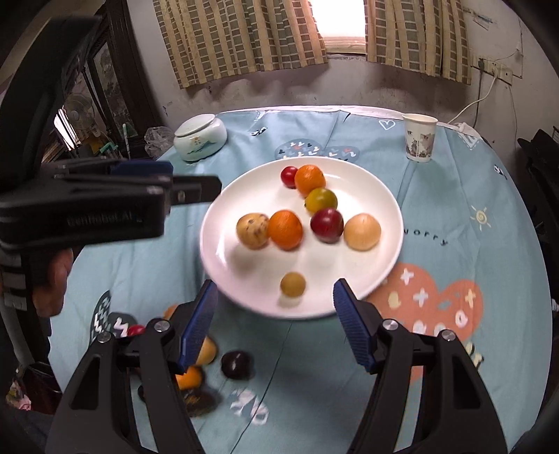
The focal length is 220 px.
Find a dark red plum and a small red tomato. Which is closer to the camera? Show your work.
Dark red plum: at (327, 225), depth ≈ 23.3 cm
Small red tomato: at (289, 176), depth ≈ 31.6 cm
Depths: 23.3 < 31.6
Answer: dark red plum
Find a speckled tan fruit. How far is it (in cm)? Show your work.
Pixel: (252, 230)
Endpoints: (251, 249), (252, 213)
Span in pixels = √((252 - 251)² + (249 - 213)²) = 36 px
Real span ≈ 4.4 cm
Depth = focal length · real span / span in pixels = 220 · 4.4 / 36 = 26.9 cm
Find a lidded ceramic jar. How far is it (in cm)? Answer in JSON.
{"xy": [200, 138], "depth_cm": 43.1}
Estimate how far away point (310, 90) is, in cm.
90.8
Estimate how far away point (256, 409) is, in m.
0.152
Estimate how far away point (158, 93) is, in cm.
118.0
